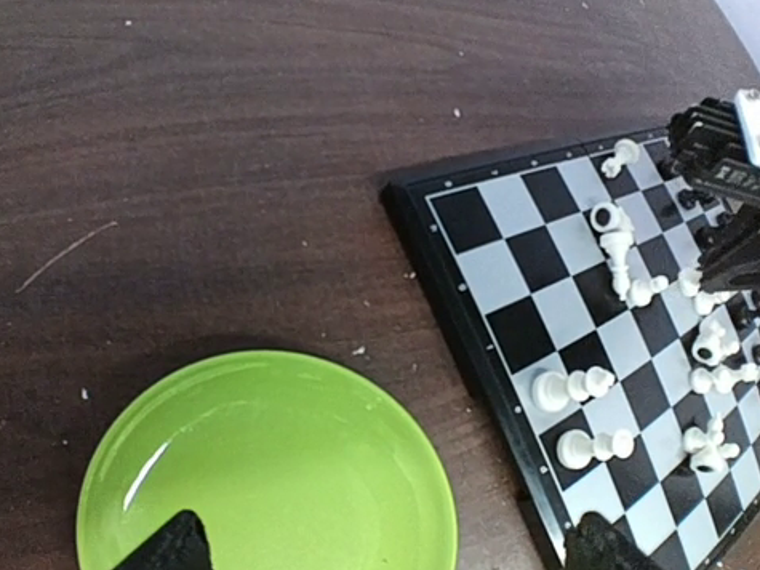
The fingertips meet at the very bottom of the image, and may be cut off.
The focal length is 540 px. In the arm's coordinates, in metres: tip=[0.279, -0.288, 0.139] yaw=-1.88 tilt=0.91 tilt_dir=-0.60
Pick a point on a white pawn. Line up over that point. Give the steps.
White pawn: pixel (578, 449)
Spot straight below the gripper: (281, 515)
Gap right in the image ≈ 0.133 m
Gap up in the image ≈ 0.029 m
Image right, in the arm's axes = (cos(yaw), sin(yaw)) = (cos(-1.88), sin(-1.88)) = (-0.304, -0.953)
Image up, in the arm's axes = (-sin(yaw), cos(yaw)) = (0.953, -0.304)
Move = gap right · image right + gap up · image up = 0.133 · (-0.304, -0.953) + 0.029 · (0.953, -0.304) = (-0.013, -0.136) m
Goal = tip + move = (0.279, -0.288) + (-0.013, -0.136) = (0.266, -0.424) m
Length of the move = √((-0.013)² + (-0.136)²) = 0.137 m
Lined up to begin with (within 0.02 m)? 0.137 ≥ 0.02, so no
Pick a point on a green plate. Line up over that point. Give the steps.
Green plate: pixel (314, 482)
Spot straight below the gripper: (281, 515)
Gap right in the image ≈ 0.013 m
Gap up in the image ≈ 0.015 m
Image right, in the arm's axes = (cos(yaw), sin(yaw)) = (cos(-1.88), sin(-1.88)) = (-0.304, -0.953)
Image up, in the arm's axes = (-sin(yaw), cos(yaw)) = (0.953, -0.304)
Move = gap right · image right + gap up · image up = 0.013 · (-0.304, -0.953) + 0.015 · (0.953, -0.304) = (0.010, -0.017) m
Goal = tip + move = (0.279, -0.288) + (0.010, -0.017) = (0.289, -0.305) m
Length of the move = √(0.010² + (-0.017)²) = 0.01972 m
Lined up to begin with (within 0.02 m)? 0.01972 < 0.02, so yes
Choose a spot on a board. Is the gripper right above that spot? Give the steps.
Board: pixel (492, 226)
Spot straight below the gripper: (281, 515)
Gap right in the image ≈ 0.095 m
Gap up in the image ≈ 0.140 m
Image right, in the arm's axes = (cos(yaw), sin(yaw)) = (cos(-1.88), sin(-1.88)) = (-0.304, -0.953)
Image up, in the arm's axes = (-sin(yaw), cos(yaw)) = (0.953, -0.304)
Move = gap right · image right + gap up · image up = 0.095 · (-0.304, -0.953) + 0.140 · (0.953, -0.304) = (0.105, -0.133) m
Goal = tip + move = (0.279, -0.288) + (0.105, -0.133) = (0.384, -0.421) m
Length of the move = √(0.105² + (-0.133)²) = 0.169 m
Lined up (within 0.02 m)? 0.169 ≥ 0.02, so no
